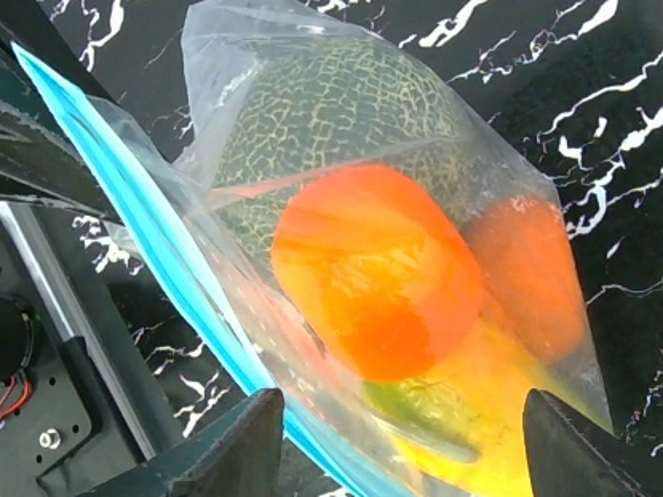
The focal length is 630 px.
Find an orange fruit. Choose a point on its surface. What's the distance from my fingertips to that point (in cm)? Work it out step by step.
Where the fingertips would meet: pixel (401, 404), depth ≈ 14.9 cm
Orange fruit: pixel (373, 261), depth ≈ 18.7 cm
Forward = object depth − fingertip depth = 18.7 − 14.9 = 3.8 cm
Right of the fingertips ≈ -0.9 cm
Down from the fingertips ≈ -3.8 cm
Total distance = √(forward² + right² + down²) = √(3.8² + (-0.9)² + (-3.8)²) = 5.4 cm
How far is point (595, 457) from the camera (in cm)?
9.9
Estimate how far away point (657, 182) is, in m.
0.335
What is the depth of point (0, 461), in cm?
46.1
